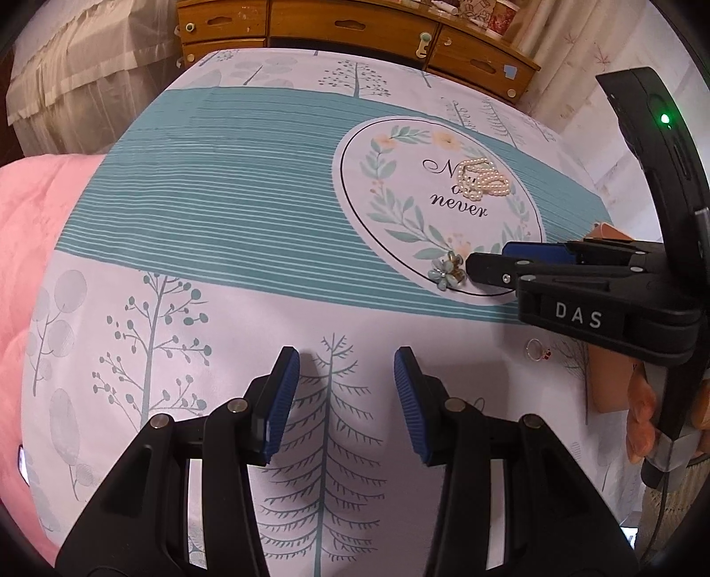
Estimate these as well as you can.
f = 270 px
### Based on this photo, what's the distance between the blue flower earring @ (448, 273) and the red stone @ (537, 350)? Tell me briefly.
Best guess: 9.0 cm.

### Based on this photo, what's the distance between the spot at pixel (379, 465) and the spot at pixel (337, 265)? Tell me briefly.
Best guess: 11.3 cm.

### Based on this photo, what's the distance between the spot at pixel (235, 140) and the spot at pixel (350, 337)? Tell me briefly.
Best guess: 17.9 cm.

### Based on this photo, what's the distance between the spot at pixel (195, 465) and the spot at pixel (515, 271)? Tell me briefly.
Best guess: 19.0 cm.

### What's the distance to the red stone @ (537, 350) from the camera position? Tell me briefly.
15.6 cm, roughly.

